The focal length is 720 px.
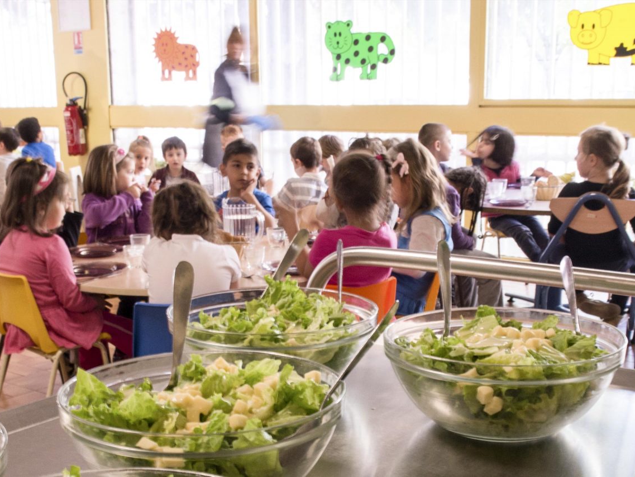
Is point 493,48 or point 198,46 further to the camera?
point 198,46

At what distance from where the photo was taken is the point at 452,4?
6.15m

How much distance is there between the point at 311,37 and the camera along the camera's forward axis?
689 centimetres

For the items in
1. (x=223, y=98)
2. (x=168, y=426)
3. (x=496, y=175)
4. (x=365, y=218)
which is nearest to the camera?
(x=168, y=426)

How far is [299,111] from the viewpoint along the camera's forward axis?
23.3 feet

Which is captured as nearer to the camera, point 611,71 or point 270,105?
point 611,71

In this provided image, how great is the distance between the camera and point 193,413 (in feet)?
2.29

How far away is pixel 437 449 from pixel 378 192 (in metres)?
2.23

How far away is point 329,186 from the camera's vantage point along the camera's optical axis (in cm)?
407

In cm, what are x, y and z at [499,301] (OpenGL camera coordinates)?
(109, -38, -431)

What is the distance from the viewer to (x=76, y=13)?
8430 mm

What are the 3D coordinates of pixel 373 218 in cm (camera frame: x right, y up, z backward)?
(23, 8, -298)

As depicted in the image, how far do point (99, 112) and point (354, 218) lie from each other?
6357mm

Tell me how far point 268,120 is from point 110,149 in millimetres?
3361

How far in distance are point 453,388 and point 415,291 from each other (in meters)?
2.37

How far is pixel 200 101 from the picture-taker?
7.84 m

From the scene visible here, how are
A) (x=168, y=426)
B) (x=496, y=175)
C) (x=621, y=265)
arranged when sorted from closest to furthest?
(x=168, y=426) → (x=621, y=265) → (x=496, y=175)

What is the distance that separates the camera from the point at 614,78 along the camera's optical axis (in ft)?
18.3

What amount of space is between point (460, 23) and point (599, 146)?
101 inches

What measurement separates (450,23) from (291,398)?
5946 millimetres

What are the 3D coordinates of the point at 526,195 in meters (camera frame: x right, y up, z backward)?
(1.35, 0.28, -4.64)

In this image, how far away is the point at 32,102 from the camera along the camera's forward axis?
29.8 feet
